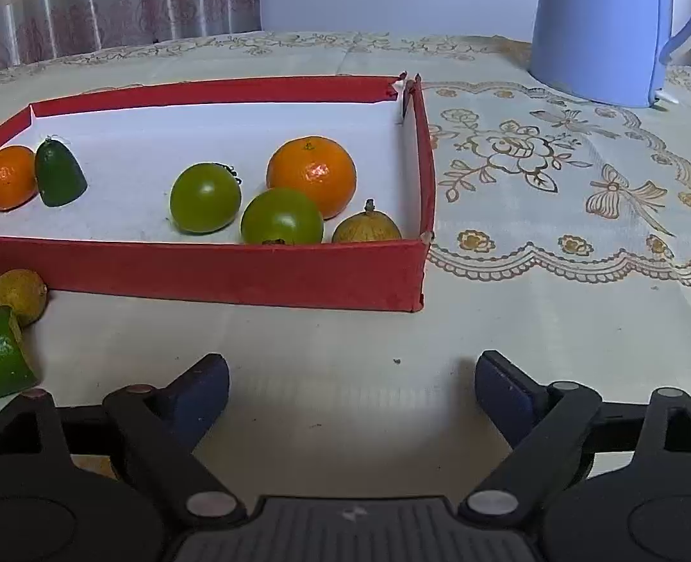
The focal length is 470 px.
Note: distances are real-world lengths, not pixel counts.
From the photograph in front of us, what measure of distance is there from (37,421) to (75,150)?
30.4cm

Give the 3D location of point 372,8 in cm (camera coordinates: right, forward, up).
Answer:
(6.7, 106.7, 68.3)

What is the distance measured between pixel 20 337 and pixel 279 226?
114mm

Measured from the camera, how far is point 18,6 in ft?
2.251

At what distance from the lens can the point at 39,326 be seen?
0.585 ft

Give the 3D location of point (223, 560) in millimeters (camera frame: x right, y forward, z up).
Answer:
(-14, 47, -32)

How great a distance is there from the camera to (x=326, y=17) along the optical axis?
113.9cm

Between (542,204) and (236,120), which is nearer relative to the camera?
(542,204)

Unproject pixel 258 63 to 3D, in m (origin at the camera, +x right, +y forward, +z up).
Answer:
(-0.095, 0.477, 0.235)

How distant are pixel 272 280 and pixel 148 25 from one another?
1.113 metres

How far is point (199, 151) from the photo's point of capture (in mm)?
297

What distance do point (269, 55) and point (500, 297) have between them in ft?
1.412

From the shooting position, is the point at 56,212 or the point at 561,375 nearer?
the point at 561,375

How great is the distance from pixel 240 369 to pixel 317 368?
0.027 meters

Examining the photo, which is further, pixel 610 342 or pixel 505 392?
pixel 610 342

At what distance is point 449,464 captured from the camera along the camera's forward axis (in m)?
0.136

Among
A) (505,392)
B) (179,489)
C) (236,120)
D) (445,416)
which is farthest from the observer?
(236,120)

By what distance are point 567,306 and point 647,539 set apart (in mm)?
154

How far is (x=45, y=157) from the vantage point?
235mm

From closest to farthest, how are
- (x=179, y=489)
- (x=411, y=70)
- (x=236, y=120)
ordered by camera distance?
(x=179, y=489) → (x=236, y=120) → (x=411, y=70)

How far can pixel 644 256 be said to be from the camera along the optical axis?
0.685ft

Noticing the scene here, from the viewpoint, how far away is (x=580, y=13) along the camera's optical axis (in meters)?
0.365

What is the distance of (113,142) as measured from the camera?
1.039ft
